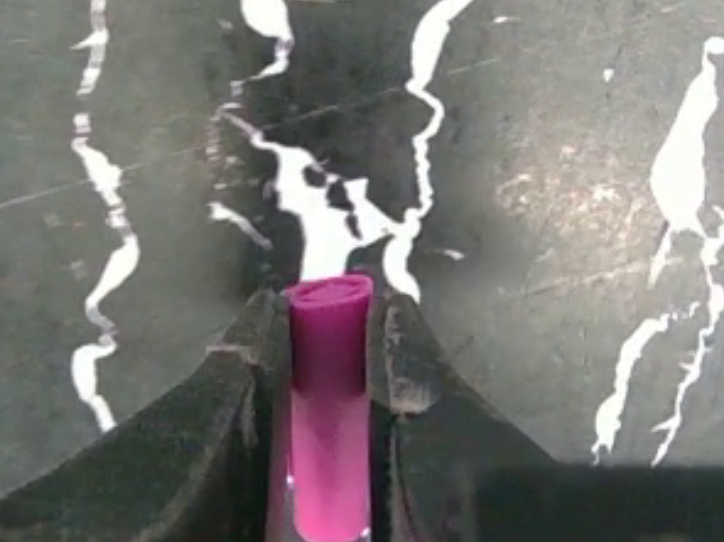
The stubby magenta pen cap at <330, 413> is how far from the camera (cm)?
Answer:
Approx. 14.7 cm
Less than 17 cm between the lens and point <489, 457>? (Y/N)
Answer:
Y
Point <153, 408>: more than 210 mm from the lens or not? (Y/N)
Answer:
N
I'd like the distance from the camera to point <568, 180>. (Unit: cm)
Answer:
Approx. 16.8 cm
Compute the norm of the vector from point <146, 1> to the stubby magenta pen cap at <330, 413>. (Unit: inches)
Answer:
Approx. 2.6 in
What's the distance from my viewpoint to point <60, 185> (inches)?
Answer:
Approx. 6.7 in
